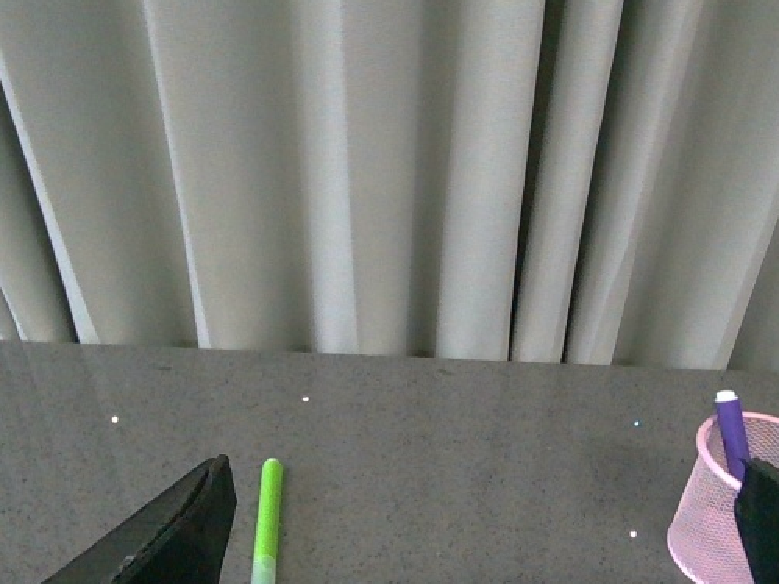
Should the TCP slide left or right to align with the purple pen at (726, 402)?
Right
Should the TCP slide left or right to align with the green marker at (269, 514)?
Left
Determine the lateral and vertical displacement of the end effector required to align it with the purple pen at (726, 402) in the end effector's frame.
Right: 19.2 centimetres; down: 16.3 centimetres
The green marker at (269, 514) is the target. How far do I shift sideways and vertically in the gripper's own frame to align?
Left: 11.9 centimetres; down: 25.6 centimetres
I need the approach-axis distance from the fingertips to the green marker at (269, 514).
25.2 centimetres
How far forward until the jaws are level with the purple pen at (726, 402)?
26.0 centimetres
